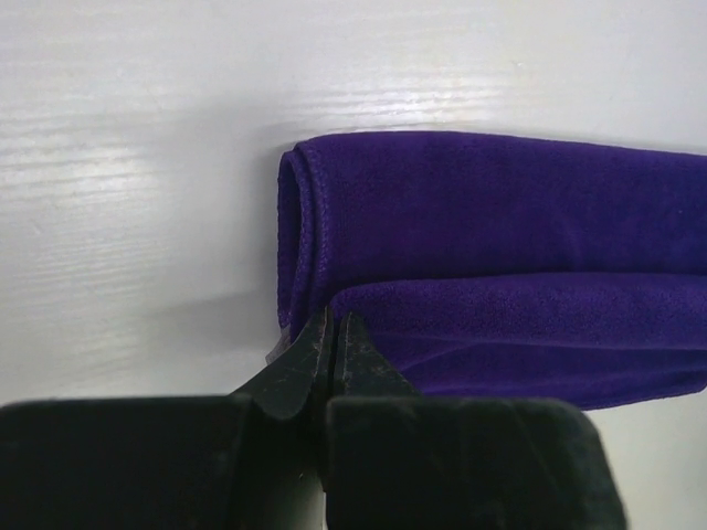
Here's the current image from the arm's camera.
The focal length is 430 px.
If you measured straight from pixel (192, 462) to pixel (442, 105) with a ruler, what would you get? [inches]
7.1 inches
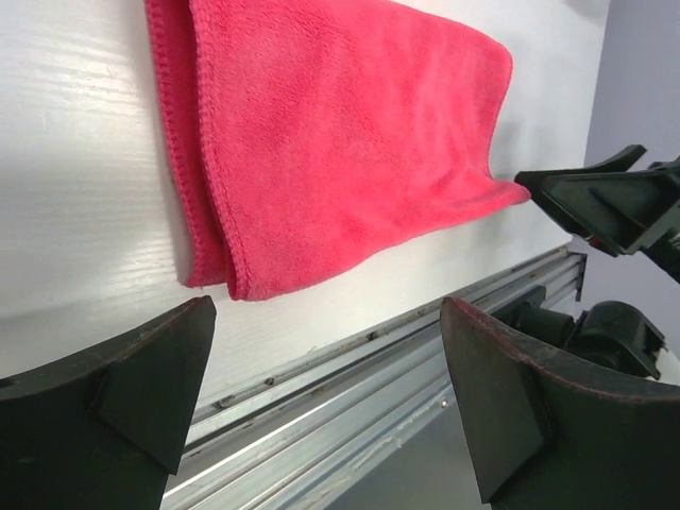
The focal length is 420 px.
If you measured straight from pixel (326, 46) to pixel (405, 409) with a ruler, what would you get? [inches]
11.8 inches
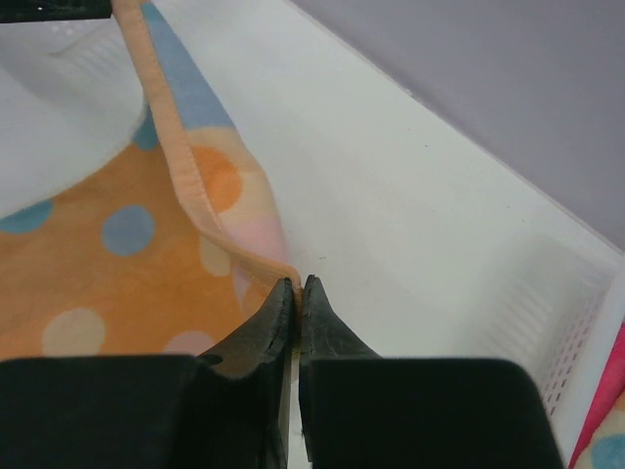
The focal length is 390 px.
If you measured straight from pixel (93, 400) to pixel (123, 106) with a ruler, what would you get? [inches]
15.3 inches
